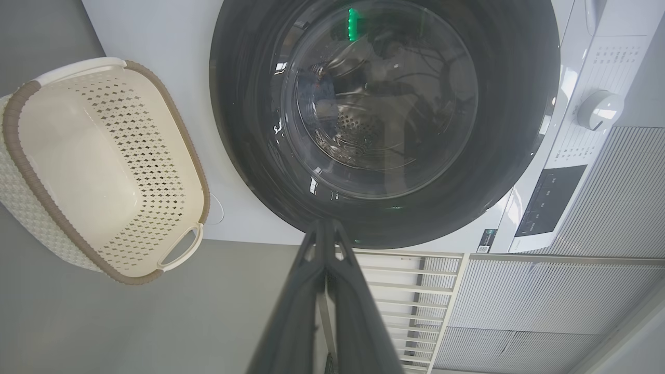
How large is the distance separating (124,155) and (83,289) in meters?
0.223

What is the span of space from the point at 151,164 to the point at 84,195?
107 millimetres

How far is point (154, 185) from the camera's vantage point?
456 mm

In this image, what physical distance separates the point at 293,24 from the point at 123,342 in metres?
0.588

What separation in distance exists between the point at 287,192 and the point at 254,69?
0.632 ft

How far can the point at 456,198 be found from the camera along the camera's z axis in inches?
15.24

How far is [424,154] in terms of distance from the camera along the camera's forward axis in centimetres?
40.4

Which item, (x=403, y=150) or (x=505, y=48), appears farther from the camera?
(x=403, y=150)

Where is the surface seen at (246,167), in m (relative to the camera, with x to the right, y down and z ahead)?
(-0.139, -0.022, 0.410)

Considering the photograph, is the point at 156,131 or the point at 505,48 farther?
the point at 156,131

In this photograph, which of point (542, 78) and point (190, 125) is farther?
point (190, 125)

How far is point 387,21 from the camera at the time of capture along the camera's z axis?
328mm

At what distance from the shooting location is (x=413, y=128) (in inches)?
15.55

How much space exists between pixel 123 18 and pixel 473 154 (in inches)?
21.78

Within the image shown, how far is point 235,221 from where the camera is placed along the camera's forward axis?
1.839 feet

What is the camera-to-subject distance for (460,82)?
35.2cm

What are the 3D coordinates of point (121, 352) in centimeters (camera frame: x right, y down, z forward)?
(-36.8, 30.1, 42.0)

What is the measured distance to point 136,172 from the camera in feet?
1.493

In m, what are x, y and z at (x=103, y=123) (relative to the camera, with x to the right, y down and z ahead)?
(-0.379, -0.094, 0.403)

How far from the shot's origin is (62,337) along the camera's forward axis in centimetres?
32.7

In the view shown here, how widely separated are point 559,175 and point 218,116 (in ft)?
1.736
